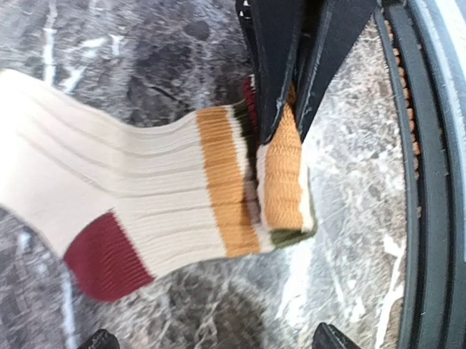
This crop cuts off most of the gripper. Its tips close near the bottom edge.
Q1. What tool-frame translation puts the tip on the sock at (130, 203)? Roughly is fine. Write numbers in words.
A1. left forty-two millimetres, up twenty-six millimetres and forward sixty-two millimetres

